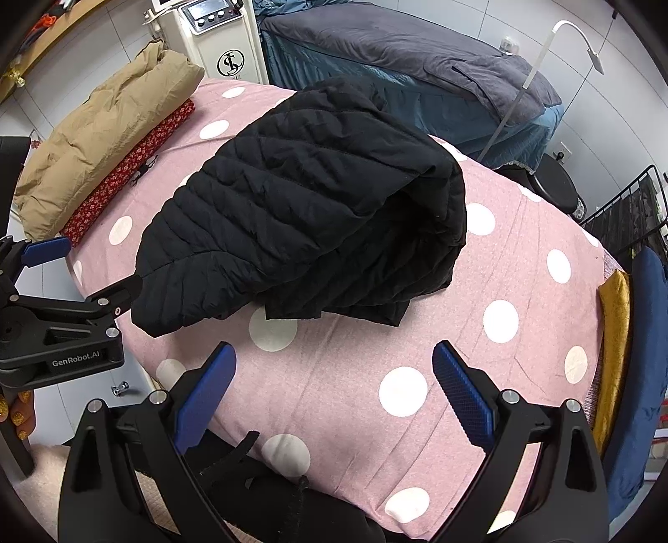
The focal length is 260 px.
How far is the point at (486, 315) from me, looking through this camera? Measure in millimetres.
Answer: around 322mm
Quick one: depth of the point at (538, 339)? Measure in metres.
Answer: around 0.299m
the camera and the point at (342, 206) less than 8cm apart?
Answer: no
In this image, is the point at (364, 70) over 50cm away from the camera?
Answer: yes
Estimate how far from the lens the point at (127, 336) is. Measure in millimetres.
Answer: around 313mm
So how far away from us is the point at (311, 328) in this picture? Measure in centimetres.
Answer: around 31.4cm
